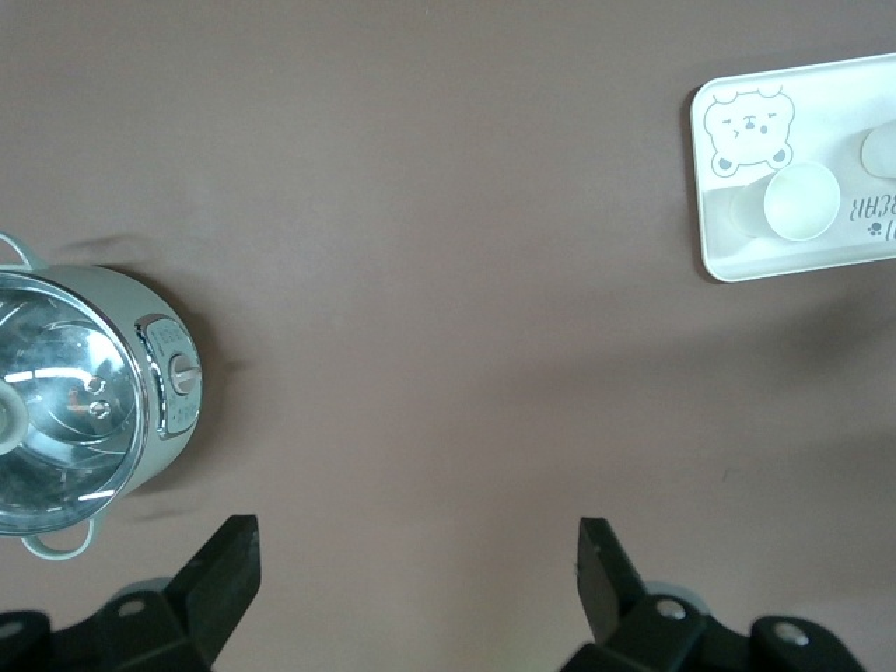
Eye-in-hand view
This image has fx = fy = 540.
After turning this image 90 degrees to the right, is the tray seen at (760, 122) in the top or bottom half?
A) top
B) bottom
B
Which side should I shove the tray seen at (760, 122) from, right or left, so it slides out of the frame across the closer side edge?
A) left
B) right
A
